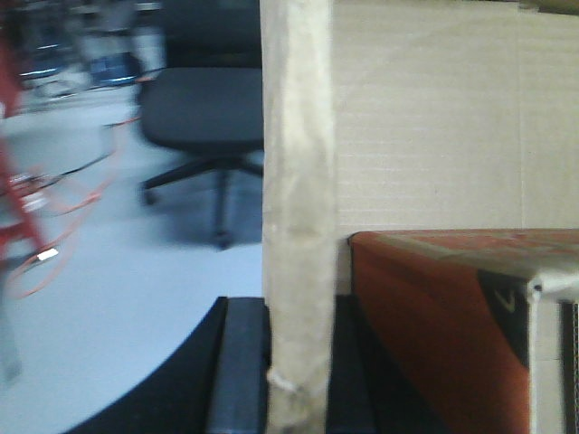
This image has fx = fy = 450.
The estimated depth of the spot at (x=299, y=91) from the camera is 8.1 centimetres.
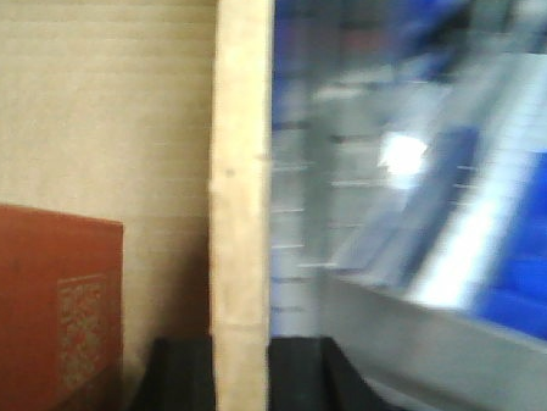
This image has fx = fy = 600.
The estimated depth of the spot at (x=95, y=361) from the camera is 18.1 centimetres.
